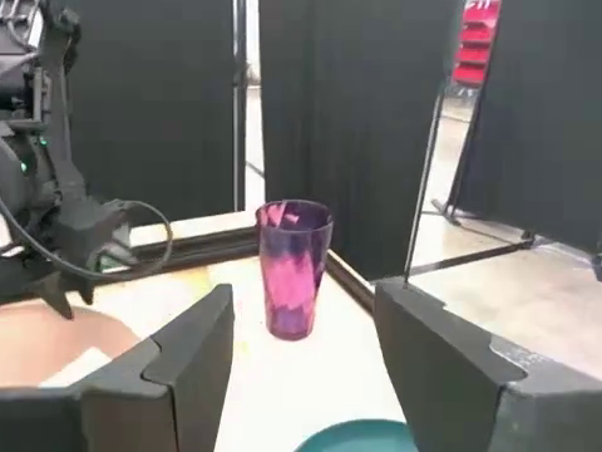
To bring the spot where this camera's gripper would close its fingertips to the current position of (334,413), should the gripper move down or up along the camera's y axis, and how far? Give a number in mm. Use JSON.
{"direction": "down", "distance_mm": 171}

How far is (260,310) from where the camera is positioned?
564 mm

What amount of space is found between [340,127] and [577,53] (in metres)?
1.635

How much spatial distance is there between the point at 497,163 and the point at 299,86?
179.6cm

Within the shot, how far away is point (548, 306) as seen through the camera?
2.034 meters

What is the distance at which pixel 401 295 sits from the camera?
0.098m

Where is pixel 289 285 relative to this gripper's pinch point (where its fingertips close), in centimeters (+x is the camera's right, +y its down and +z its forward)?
(-1.6, 4.9, 36.2)

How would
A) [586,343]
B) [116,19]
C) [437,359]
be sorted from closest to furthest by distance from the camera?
[437,359] → [116,19] → [586,343]

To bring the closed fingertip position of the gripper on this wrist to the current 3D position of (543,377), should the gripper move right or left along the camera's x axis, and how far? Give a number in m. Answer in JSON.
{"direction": "right", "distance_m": 0.035}

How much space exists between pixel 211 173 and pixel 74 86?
0.513 meters

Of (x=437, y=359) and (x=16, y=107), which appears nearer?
(x=437, y=359)

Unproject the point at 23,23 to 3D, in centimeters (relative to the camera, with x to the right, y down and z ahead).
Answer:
(-30.8, -22.5, 42.4)

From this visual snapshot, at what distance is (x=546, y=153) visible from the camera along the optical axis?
99.61 inches

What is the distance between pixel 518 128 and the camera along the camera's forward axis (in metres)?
2.604

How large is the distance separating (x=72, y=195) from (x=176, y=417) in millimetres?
442

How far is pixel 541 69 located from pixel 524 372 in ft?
9.512

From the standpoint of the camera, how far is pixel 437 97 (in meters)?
1.708

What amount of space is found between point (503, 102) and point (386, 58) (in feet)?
4.696

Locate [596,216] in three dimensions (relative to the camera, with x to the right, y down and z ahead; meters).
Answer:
(1.663, -0.053, 2.442)

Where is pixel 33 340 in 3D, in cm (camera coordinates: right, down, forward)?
(-33.5, 14.4, 47.8)

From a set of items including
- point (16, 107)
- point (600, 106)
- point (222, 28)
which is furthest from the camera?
point (600, 106)

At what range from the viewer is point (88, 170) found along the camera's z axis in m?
1.233

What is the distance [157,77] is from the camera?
4.044ft

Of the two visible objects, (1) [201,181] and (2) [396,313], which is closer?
(2) [396,313]

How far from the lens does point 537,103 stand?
2504 mm

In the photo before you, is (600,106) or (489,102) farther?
(489,102)

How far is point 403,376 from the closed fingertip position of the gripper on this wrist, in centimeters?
3.1
